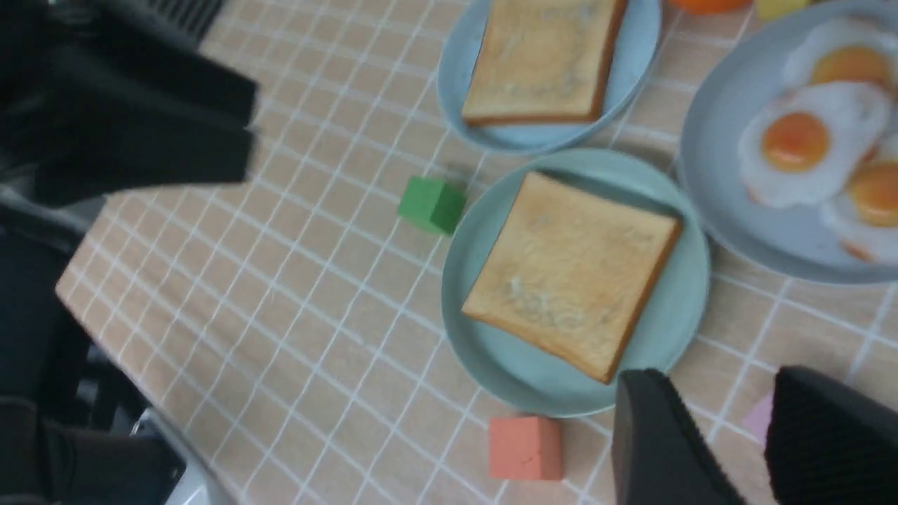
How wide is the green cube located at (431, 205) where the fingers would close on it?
0.048 m
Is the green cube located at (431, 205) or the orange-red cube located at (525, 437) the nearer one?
The orange-red cube
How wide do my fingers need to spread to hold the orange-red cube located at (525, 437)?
0.045 m
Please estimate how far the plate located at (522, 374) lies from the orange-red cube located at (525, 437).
0.058 m
